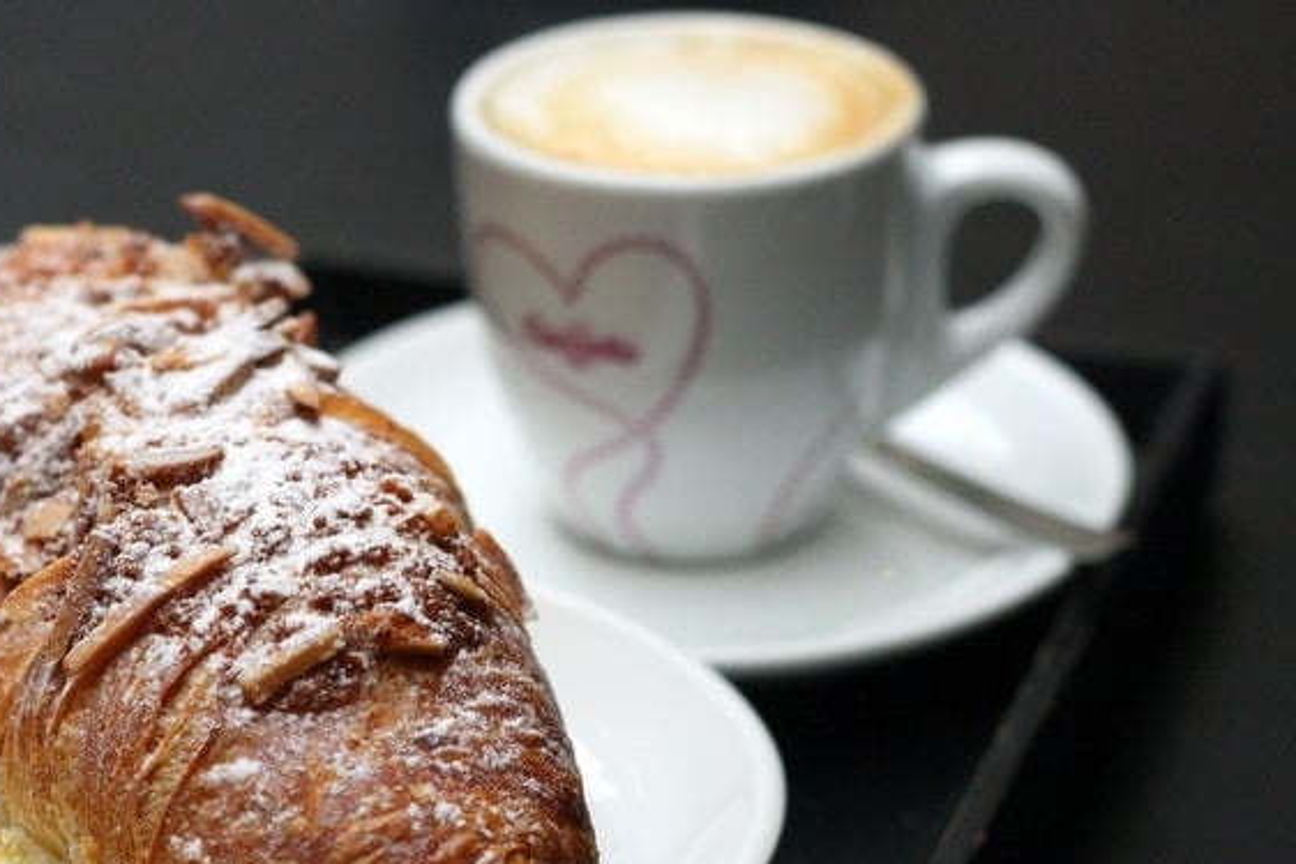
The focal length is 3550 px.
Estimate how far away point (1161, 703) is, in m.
0.589
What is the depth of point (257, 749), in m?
0.455
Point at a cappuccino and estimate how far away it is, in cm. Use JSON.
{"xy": [699, 100], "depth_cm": 63.3}
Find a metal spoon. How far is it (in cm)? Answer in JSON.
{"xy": [1004, 505], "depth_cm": 61.7}
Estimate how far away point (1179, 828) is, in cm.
55.8
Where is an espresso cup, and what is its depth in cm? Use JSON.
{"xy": [722, 266], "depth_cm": 59.7}
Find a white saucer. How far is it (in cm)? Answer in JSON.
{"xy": [833, 567], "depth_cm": 62.5}
